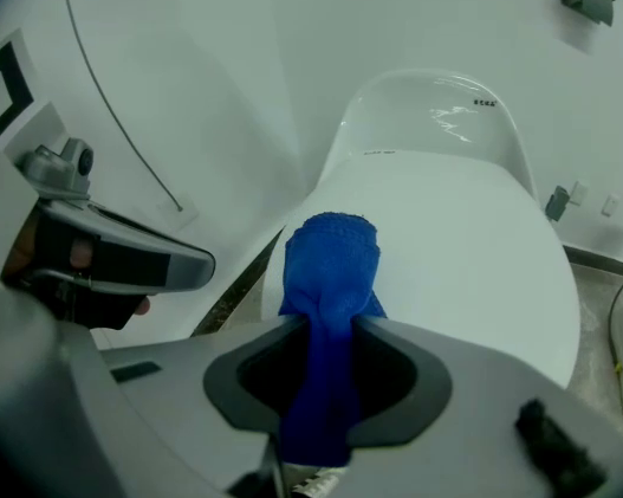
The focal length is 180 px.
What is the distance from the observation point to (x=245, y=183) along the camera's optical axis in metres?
0.609

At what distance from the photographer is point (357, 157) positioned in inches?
12.30

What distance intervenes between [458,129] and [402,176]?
0.201 metres

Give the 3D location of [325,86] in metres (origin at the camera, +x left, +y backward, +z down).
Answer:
(-0.042, -0.520, -0.616)

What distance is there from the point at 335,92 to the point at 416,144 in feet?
1.504

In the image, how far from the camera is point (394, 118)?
291 mm

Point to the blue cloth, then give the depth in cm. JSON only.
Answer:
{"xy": [329, 282], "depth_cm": 10.2}

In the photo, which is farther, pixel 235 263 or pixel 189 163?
pixel 235 263

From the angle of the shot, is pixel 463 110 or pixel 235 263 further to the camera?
pixel 235 263

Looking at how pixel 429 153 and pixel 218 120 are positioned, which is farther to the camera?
pixel 218 120

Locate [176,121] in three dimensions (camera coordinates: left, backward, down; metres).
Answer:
(0.371, -0.348, -0.325)

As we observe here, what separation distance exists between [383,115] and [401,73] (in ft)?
0.338

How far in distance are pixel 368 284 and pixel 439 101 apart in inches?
16.10

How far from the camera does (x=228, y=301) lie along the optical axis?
0.658 metres

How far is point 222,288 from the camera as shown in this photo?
2.121ft

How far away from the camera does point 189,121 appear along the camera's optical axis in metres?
0.376

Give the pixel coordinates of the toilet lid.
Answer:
(456, 246)

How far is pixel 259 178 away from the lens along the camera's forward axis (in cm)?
65.4

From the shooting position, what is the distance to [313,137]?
0.704 m
